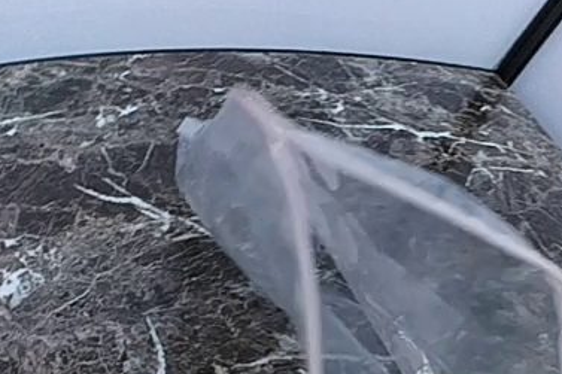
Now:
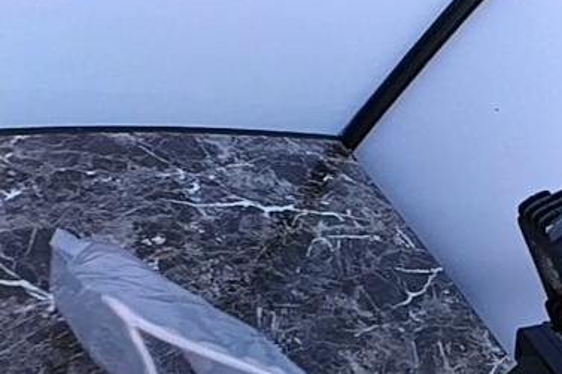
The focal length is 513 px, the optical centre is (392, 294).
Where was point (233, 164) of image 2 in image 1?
[381, 87]
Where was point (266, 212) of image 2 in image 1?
[419, 137]
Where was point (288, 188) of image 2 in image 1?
[443, 115]
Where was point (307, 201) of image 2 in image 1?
[465, 130]
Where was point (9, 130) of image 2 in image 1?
[127, 52]
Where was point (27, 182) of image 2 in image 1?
[145, 98]
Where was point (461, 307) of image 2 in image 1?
out of view
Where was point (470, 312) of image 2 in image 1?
out of view
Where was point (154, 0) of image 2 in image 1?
out of view
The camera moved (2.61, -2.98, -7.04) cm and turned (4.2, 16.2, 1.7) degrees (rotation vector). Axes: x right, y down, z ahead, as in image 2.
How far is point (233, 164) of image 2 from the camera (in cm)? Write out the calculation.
Match in image 1: (381, 87)
Lens distortion: too large to triangulate
Depth by eye ≈ 63.2 cm
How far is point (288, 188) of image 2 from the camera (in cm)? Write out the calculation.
Match in image 1: (443, 115)
Lens distortion: too large to triangulate
Depth by eye ≈ 68.0 cm
